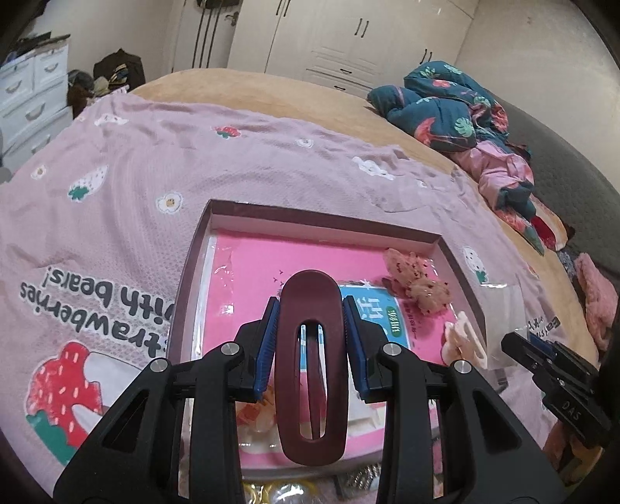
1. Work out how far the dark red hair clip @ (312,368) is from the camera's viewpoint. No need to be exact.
4 inches
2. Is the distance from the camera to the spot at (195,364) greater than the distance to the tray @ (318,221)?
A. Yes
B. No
B
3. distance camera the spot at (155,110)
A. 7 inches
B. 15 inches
B
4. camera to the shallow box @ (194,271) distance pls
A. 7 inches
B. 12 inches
A
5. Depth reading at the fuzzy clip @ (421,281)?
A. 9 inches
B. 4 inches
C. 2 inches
A
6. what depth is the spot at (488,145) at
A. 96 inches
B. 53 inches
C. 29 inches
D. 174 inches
C
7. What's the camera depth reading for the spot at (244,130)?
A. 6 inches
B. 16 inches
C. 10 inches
B
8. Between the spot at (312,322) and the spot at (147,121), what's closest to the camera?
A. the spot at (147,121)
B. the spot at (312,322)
B
